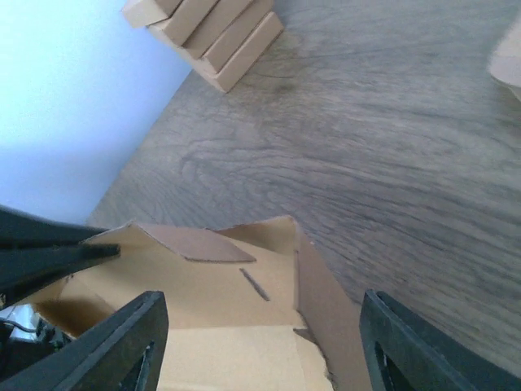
end effector to the paper box near <174, 30> axial:
16 inches
lateral gap from the gripper to the paper box near <174, 30>:
left 5 inches
Camera frame vertical offset sign from the tool axis for the paper box near <174, 30>:
up
